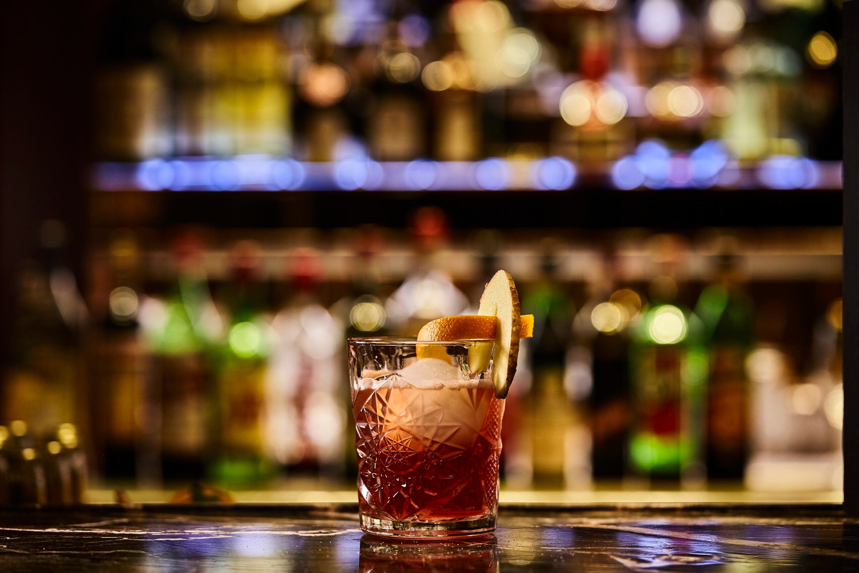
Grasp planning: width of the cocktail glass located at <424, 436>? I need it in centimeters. 8.3 cm.
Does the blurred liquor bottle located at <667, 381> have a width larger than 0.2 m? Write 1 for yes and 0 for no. 0
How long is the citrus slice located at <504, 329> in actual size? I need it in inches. 2.8 in.
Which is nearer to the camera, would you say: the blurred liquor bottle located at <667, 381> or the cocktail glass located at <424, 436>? The cocktail glass.
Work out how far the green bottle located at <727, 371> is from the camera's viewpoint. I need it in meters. 1.623 m.
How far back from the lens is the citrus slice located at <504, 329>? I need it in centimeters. 82.3 cm.
